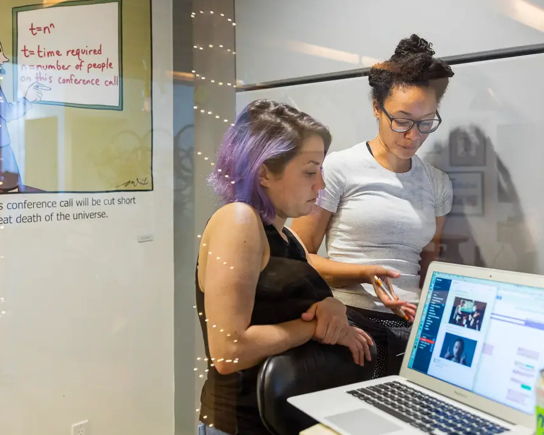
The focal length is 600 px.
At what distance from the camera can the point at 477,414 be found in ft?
4.14

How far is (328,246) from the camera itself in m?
1.80

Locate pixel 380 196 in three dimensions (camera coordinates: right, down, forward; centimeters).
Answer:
(31, -6, 172)

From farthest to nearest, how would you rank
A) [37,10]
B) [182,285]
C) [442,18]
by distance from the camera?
[182,285] → [37,10] → [442,18]

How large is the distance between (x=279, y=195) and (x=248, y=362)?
50 cm

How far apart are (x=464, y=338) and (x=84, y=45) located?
5.18ft

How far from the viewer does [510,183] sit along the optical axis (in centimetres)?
158

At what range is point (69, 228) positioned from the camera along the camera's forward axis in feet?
6.89

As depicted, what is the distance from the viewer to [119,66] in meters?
2.18

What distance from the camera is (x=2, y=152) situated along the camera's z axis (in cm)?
189

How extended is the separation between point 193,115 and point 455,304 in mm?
1252

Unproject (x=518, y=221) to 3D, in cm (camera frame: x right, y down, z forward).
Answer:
(65, 1, 158)

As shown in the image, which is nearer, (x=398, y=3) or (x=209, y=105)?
(x=398, y=3)

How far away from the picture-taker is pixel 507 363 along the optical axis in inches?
50.1

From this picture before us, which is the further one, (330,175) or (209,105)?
(209,105)

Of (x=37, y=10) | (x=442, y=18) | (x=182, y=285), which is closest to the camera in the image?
(x=442, y=18)

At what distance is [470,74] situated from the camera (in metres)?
1.63

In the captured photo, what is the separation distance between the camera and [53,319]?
6.79 ft

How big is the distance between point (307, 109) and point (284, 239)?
1.40ft

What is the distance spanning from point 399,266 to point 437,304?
22 cm

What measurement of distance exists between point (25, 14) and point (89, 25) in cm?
23

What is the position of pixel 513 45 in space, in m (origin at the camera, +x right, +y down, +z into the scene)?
(0.63, -0.45, 1.56)
